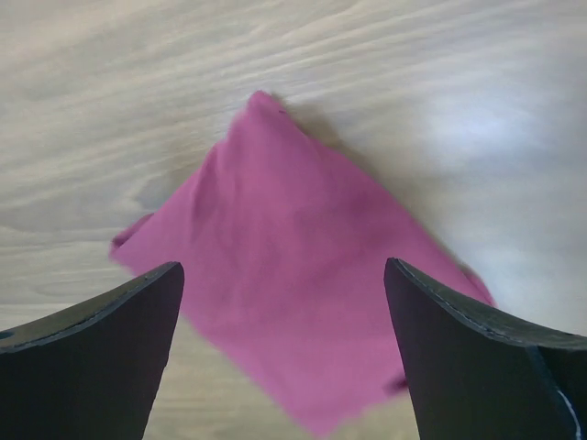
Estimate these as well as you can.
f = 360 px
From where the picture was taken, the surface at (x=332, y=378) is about 9.9 inches away.
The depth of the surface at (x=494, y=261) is 8.7 inches.
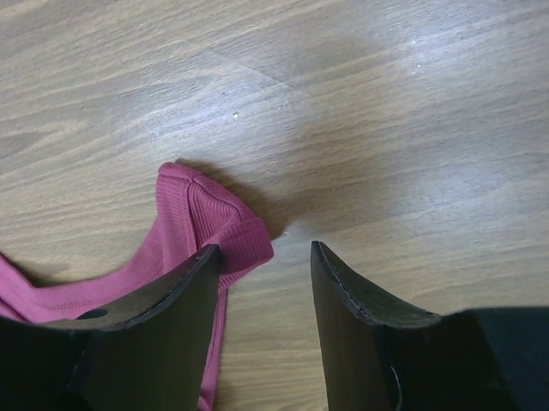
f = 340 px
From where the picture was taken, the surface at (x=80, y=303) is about 8.8 inches away.
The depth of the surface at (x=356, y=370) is 2.6 inches.
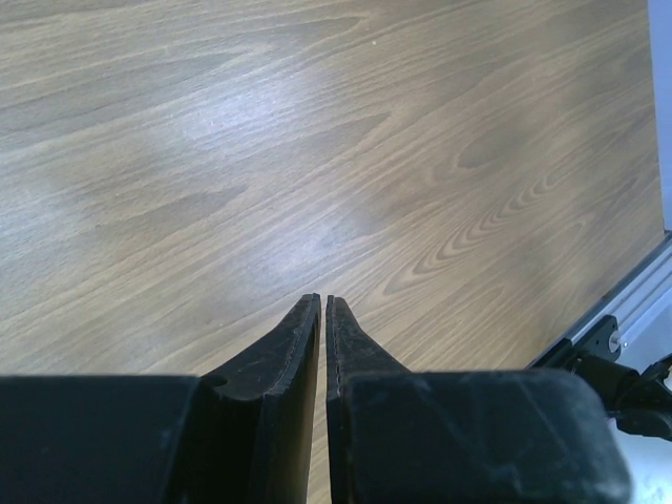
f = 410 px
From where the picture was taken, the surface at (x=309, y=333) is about 4.0 inches away.
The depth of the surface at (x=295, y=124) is 11.5 inches.
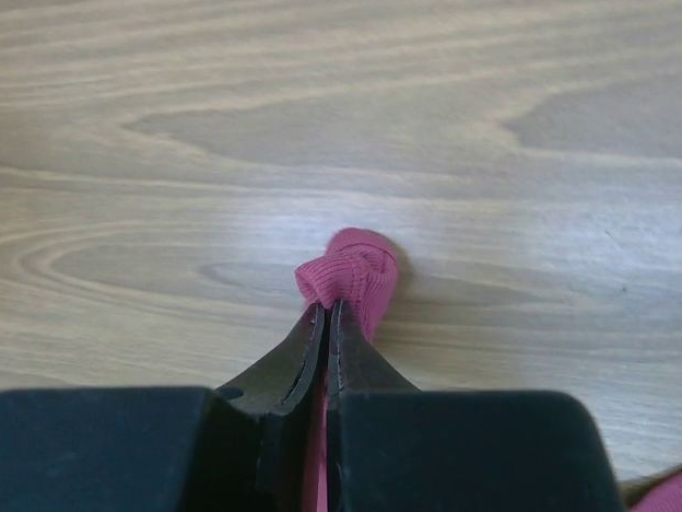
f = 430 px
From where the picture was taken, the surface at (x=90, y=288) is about 9.3 inches away.
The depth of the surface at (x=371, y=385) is 3.1 inches.
